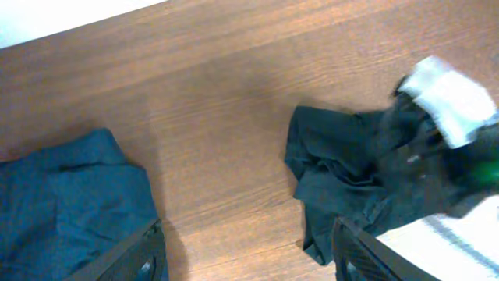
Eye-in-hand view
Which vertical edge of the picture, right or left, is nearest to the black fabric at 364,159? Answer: right
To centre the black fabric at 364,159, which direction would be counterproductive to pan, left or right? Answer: left
